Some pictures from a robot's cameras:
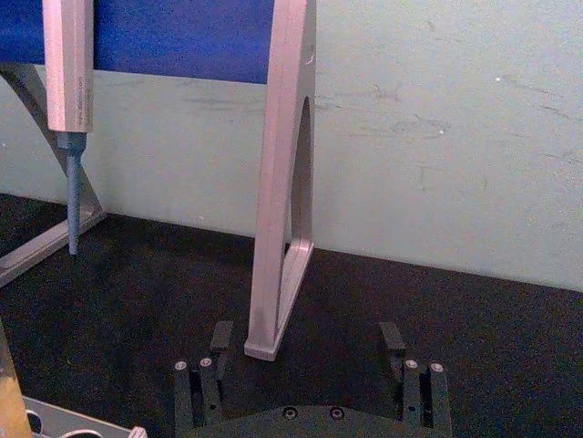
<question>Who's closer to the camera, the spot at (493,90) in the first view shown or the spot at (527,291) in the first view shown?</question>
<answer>The spot at (493,90) in the first view shown.</answer>
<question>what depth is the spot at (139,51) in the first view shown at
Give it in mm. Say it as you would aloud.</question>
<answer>Two hundred fifty-four millimetres.</answer>
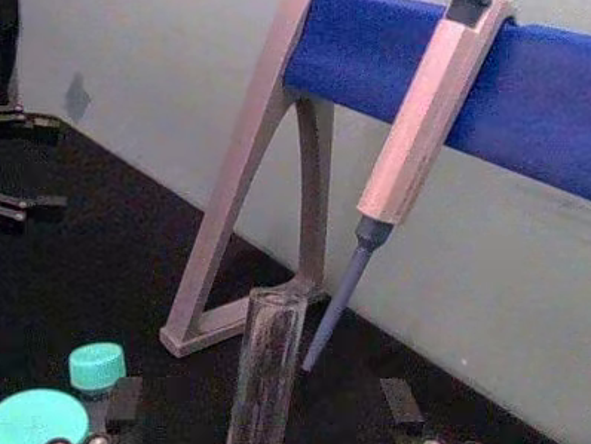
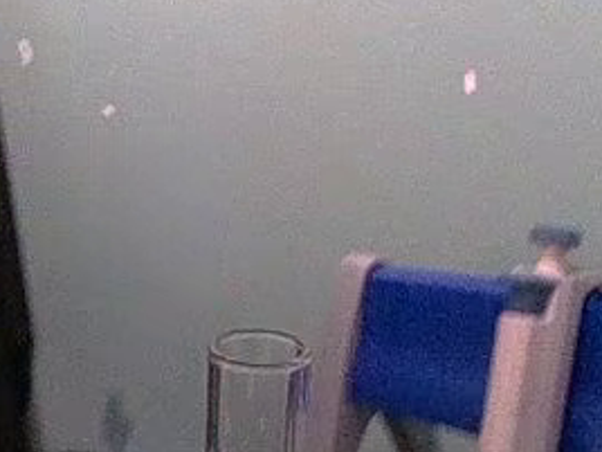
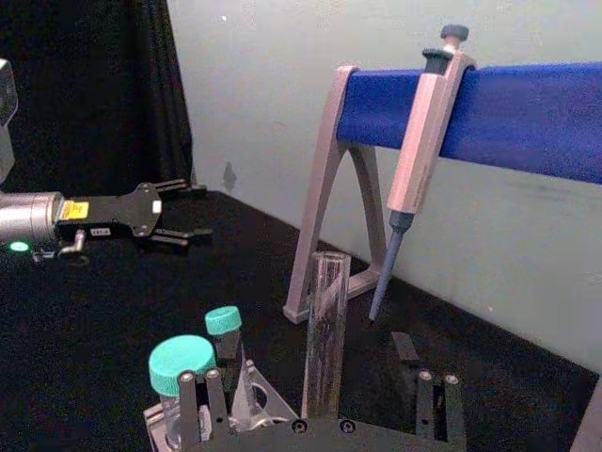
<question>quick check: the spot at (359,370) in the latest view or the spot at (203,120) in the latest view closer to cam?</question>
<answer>The spot at (359,370) in the latest view.</answer>
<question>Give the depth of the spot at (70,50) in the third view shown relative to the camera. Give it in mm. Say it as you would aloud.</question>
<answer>Eight hundred ninety-five millimetres.</answer>
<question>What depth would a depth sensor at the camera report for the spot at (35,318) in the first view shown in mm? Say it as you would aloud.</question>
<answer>Three hundred twenty millimetres.</answer>
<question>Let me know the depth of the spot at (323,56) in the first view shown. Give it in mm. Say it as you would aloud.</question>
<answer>Three hundred thirty-nine millimetres.</answer>
